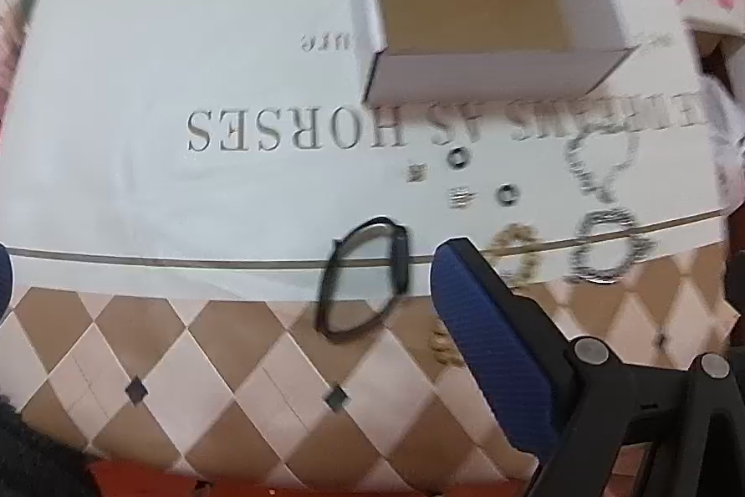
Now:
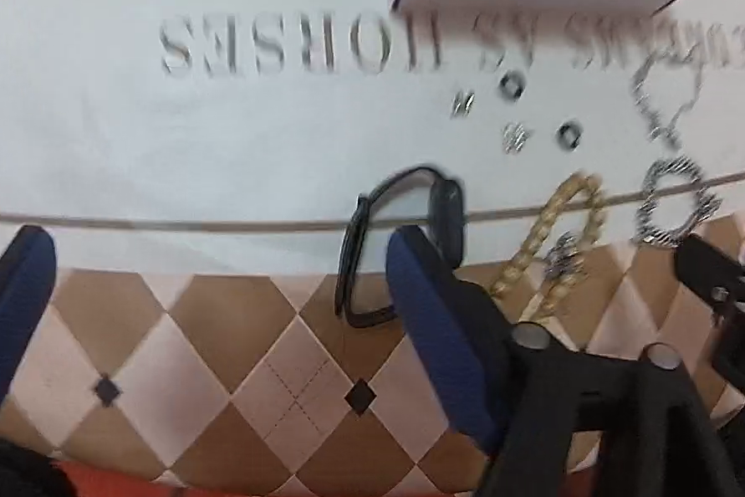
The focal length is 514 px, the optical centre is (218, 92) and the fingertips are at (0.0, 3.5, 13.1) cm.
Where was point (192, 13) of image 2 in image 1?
[213, 109]
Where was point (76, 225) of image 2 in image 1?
[119, 262]
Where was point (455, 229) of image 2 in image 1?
[402, 267]
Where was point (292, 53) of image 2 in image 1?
[286, 135]
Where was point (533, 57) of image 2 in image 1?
[478, 134]
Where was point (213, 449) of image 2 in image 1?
[219, 440]
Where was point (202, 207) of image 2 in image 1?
[215, 249]
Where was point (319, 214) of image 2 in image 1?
[303, 255]
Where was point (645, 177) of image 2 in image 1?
[578, 226]
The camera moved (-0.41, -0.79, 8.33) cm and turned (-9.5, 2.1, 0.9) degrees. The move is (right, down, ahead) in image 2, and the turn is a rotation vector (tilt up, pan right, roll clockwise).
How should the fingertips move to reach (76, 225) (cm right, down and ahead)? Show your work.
Same point in image 1: (119, 262)
Lens distortion: too large to triangulate
Depth ≈ 23.5 cm
Right of the camera ≈ -6.8 cm
Down from the camera ≈ 6.4 cm
From the fingertips = (right, down, depth) − fingertips = (-6.8, 6.4, 23.5) − (0.0, 3.5, 13.1) = (-6.8, 2.9, 10.4) cm
Would closing now pinch that exact spot? no
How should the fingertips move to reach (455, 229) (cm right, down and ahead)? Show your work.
Same point in image 1: (402, 267)
Lens distortion: significant, but it mostly cancels in the depth
Without the rotation = (402, 267) rotated by (9.5, -2.1, -0.9) degrees = (376, 172)
Disparity in x = 376 − 455 = -79 px
Pixels from centre = 376 − 218 = 158 px
Depth = (focal length × move right − pixels from centre × move ahead) / disparity = (514 × (-0.41) − 158 × 8.33) / (-79) = (-210.74 − 1316.14) / (-79) = -1526.88 / (-79) = 19.3 cm
Right of the camera ≈ 9.9 cm
Down from the camera ≈ 5.8 cm
From the fingertips = (right, down, depth) − fingertips = (9.9, 5.8, 19.3) − (0.0, 3.5, 13.1) = (9.9, 2.3, 6.2) cm
Would closing now pinch that exact spot? no
